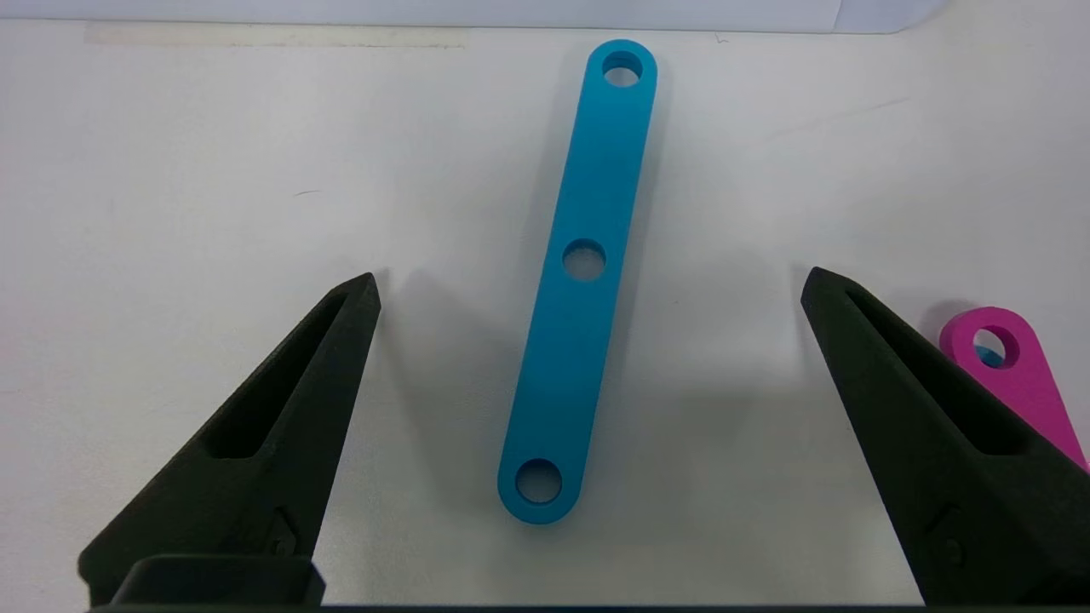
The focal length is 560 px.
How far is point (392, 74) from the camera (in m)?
0.156
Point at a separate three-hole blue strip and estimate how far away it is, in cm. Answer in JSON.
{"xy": [553, 384], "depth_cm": 12.5}
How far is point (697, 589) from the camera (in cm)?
12.4
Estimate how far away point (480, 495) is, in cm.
12.8
